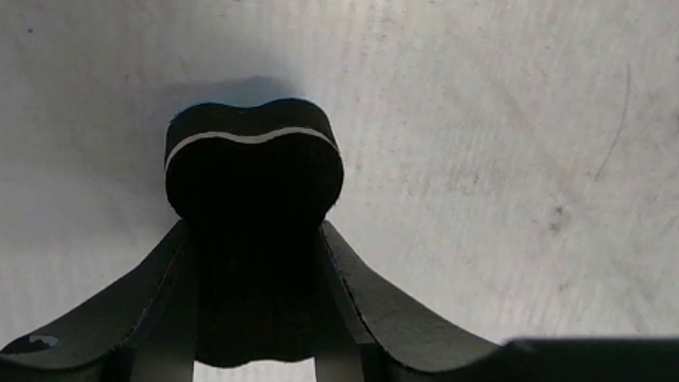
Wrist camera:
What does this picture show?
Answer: A black gripper is closed around a dark, curvy object with a thin pale stripe, above a light, scuffed surface.
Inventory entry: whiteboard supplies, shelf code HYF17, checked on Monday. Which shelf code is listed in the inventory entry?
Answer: The shelf code listed is HYF17.
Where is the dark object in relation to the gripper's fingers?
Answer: Between the two fingers
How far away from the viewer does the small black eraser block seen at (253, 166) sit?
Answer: 12.7 centimetres
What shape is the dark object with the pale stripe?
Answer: It has rounded, lobed ends and a narrower middle, a bit like a peanut.
